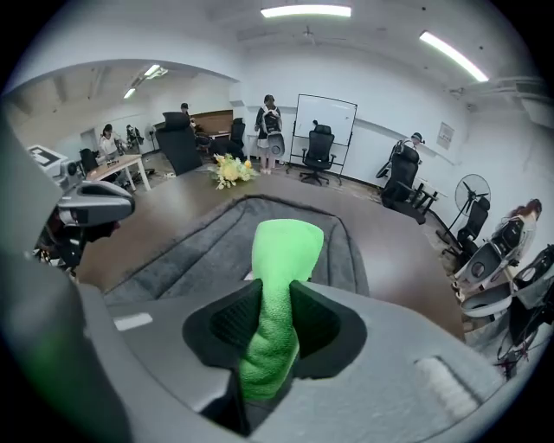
Along the camera's viewing axis, the spot at (329, 155) is 2.61m out.
Measured from the camera, the spot at (236, 226) is 0.27m away.
As for the spot at (272, 310) and the spot at (270, 134), the farther away is the spot at (270, 134).
Between the spot at (263, 126) and the spot at (192, 283), the lens is nearest to the spot at (192, 283).
The range from the camera to the spot at (326, 142) is 2.25m.
distance from the spot at (192, 283) to the spot at (329, 155) is roughly 3.11m
